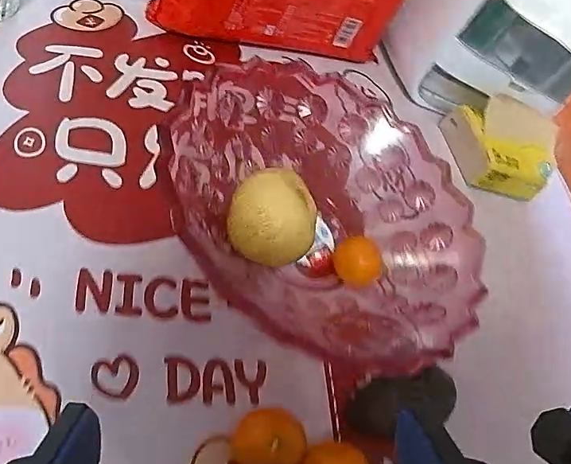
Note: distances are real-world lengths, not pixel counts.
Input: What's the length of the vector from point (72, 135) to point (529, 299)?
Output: Just about 495 mm.
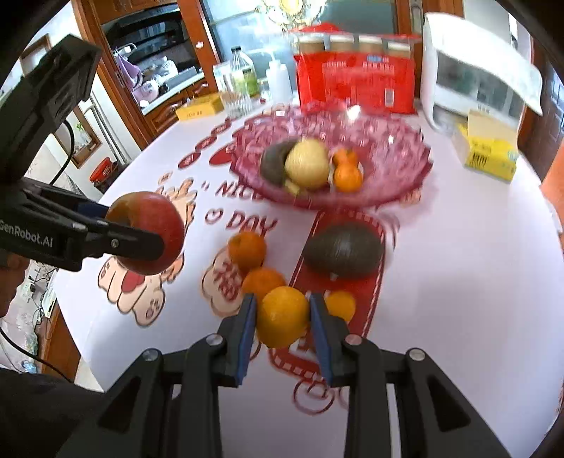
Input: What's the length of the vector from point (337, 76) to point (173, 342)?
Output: Just about 565 mm.
